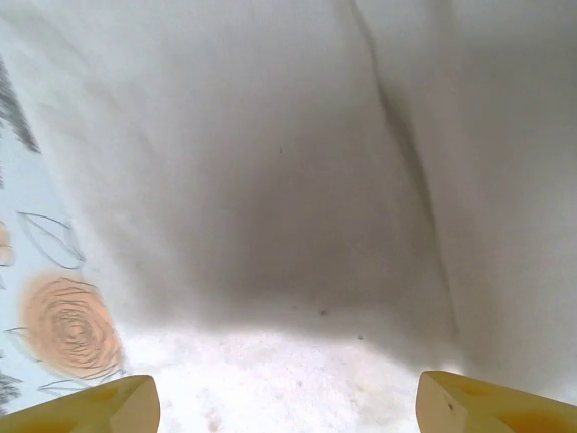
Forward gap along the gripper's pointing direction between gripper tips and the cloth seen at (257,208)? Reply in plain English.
In the gripper's forward direction, the gap from the tips to the cloth seen at (257,208) measures 4.2 cm.

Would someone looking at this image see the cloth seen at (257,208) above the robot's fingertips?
Yes.

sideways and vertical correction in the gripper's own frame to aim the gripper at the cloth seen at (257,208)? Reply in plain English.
To line the gripper up with the cloth seen at (257,208) in its own frame, it should move 0.9 cm left and 3.1 cm up.

